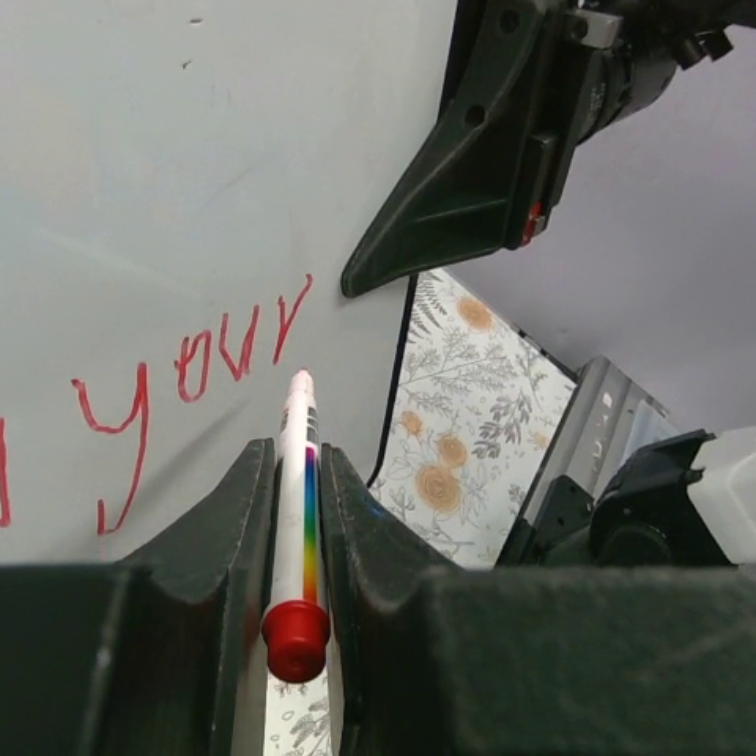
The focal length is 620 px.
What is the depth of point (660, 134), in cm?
51.1
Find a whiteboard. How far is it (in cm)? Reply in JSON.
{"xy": [93, 211], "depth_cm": 15.7}
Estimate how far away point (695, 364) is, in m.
0.608
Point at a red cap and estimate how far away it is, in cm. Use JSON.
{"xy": [296, 626], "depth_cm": 8.7}
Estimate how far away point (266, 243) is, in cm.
20.8
